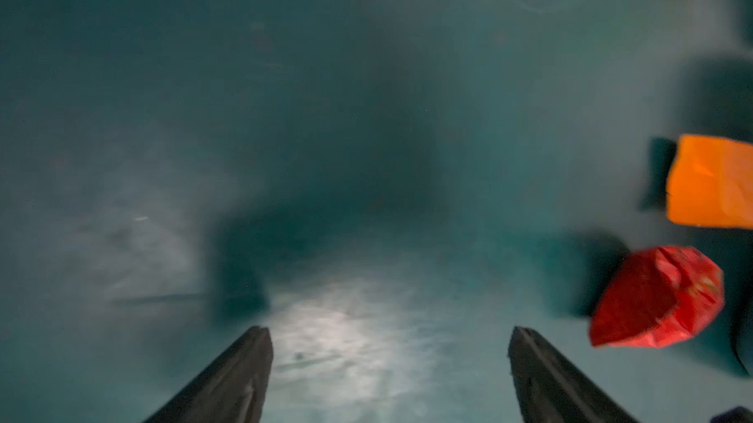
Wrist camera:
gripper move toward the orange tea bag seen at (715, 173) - 8.5 inches right / 0.5 inches up / 4.2 inches forward
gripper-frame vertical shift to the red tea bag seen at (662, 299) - 1.1 inches down
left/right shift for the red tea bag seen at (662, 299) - 5.7 inches right
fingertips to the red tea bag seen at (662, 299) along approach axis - 1.8 inches
